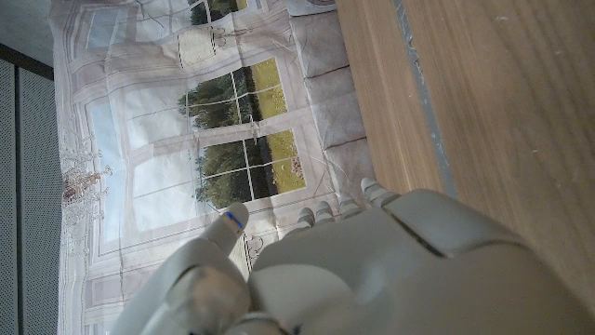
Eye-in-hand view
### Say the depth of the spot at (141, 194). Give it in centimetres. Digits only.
49.7

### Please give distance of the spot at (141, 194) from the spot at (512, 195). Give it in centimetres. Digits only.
63.0

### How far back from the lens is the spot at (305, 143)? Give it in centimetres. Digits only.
51.3

